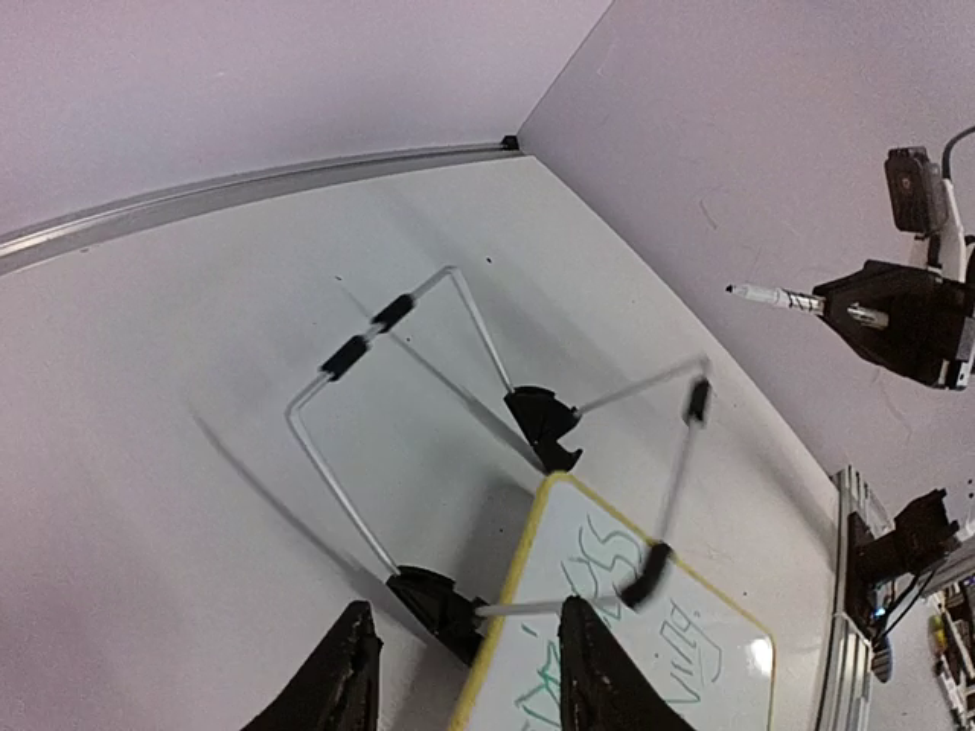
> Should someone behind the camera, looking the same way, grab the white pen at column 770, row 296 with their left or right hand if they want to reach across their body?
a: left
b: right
a
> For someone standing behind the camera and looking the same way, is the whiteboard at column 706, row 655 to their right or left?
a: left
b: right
b
